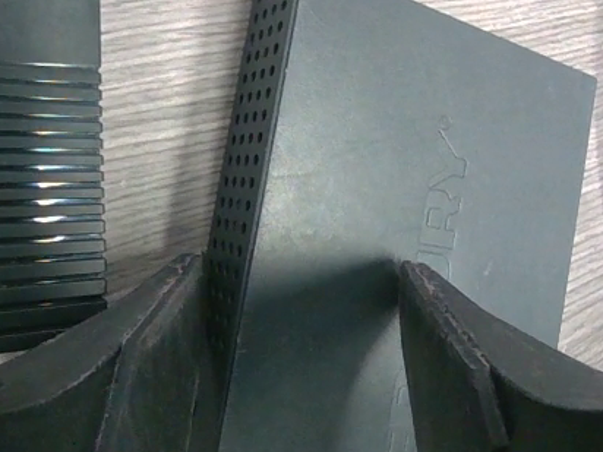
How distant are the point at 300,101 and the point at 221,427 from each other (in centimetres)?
6.9

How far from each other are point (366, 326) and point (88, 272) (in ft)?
0.205

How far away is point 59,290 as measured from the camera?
0.114 meters

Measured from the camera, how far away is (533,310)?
16.7cm

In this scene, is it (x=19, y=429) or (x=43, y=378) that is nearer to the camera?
(x=19, y=429)

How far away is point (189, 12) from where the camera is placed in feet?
0.481

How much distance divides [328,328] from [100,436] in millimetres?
71

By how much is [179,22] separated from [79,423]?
0.103 m

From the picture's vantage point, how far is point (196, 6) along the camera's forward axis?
0.483 feet

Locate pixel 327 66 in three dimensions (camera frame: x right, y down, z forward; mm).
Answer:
(6, -34, 135)

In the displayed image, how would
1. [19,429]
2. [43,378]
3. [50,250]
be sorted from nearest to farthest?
[19,429]
[43,378]
[50,250]

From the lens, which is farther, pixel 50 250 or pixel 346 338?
pixel 346 338

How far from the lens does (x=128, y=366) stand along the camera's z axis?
0.087 meters

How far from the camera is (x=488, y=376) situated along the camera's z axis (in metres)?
0.081

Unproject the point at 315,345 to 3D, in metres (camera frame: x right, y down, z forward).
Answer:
(0.003, 0.026, 0.139)

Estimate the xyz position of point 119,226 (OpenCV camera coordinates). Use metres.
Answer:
(-0.041, 0.000, 0.143)

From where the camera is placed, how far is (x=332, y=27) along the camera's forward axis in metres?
0.135

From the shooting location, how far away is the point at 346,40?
0.449 feet

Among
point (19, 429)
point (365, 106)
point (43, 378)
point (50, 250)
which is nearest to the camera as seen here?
point (19, 429)

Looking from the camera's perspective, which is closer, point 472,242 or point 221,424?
point 221,424

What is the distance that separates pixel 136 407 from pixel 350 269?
6.3 cm

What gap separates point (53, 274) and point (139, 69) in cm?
5.3

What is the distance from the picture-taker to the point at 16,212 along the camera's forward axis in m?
0.110
